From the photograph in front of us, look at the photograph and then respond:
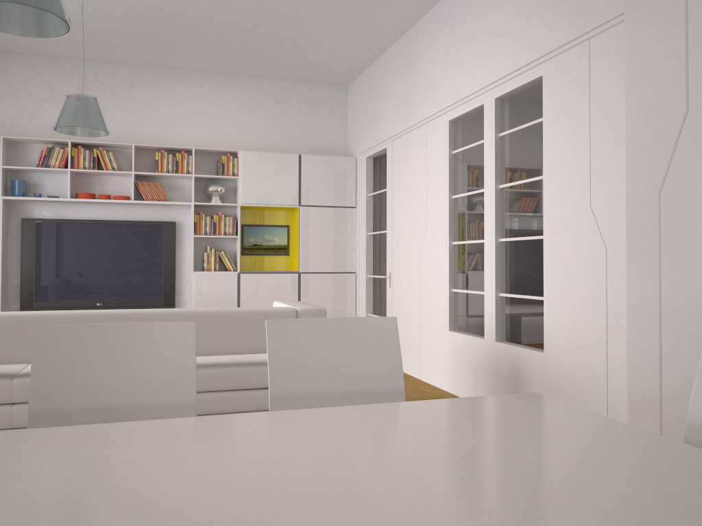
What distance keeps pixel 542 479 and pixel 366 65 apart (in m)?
6.73

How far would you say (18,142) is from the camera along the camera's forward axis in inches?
268

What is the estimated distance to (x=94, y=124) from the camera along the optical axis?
5.14 m

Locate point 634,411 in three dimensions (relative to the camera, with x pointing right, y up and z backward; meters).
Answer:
(1.41, -0.80, -3.02)

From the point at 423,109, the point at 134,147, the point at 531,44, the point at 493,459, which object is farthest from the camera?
the point at 134,147

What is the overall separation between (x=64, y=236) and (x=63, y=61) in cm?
206

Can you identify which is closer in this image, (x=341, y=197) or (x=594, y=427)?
(x=594, y=427)

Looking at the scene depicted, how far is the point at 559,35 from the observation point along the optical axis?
3868 millimetres

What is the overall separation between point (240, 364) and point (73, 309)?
4173mm

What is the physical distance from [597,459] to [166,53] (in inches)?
266

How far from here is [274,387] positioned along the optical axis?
1980 millimetres

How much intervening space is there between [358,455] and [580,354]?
277 centimetres

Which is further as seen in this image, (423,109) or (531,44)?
(423,109)

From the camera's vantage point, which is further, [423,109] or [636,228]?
[423,109]

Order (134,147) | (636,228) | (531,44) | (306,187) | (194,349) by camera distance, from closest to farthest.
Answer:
(194,349) < (636,228) < (531,44) < (134,147) < (306,187)

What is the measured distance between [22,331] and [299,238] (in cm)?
454

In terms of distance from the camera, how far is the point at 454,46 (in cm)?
523

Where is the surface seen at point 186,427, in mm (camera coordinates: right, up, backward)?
(-395, -427, -1461)

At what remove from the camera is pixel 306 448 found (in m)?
1.30

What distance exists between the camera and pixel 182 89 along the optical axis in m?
7.49

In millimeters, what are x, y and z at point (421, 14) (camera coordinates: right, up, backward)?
(672, 2255, -5812)

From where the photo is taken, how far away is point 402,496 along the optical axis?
3.38ft

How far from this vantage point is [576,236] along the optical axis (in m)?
3.69
